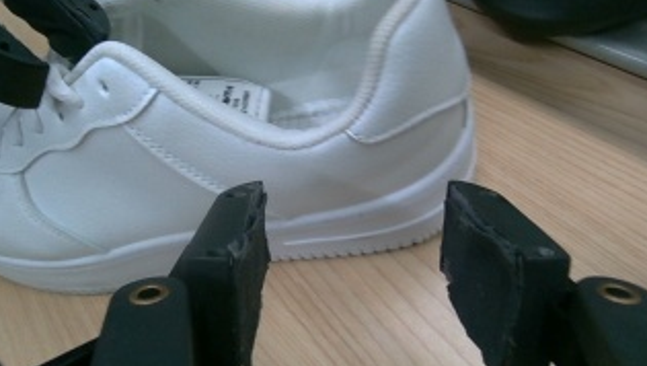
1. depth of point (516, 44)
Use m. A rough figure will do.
0.24 meters
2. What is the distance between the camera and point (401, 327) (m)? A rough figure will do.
0.17 meters
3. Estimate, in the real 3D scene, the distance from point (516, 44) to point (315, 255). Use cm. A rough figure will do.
16 centimeters
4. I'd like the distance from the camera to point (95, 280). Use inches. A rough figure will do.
8 inches
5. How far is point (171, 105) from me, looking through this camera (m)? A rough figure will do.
0.15 meters
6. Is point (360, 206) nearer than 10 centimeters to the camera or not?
no
